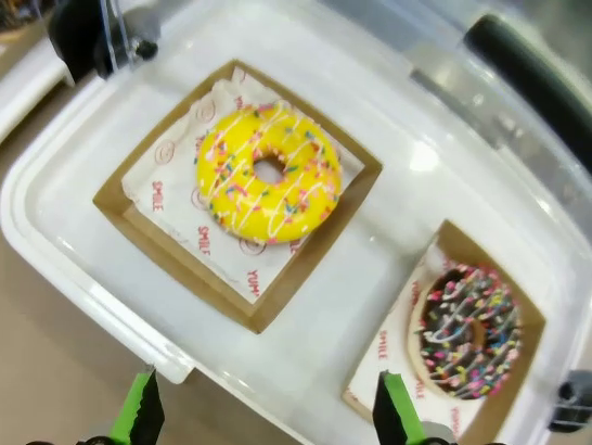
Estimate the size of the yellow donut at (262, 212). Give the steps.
Physical size ≈ 9.1 cm
Opposite edges: (224, 117), (311, 230)
Size in the image = sqrt((311 - 224)^2 + (230 - 117)^2) = 143 px
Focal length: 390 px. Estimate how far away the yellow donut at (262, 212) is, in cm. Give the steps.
Depth = focal length * physical size / size in the image = 390 * 9.1 / 143 = 24.8 cm
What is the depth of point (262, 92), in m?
0.254
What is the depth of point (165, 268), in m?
0.241
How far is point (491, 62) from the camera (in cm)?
8.2
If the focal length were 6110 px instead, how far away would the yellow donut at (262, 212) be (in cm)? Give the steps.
Depth = focal length * physical size / size in the image = 6110 * 9.1 / 143 = 388.8 cm
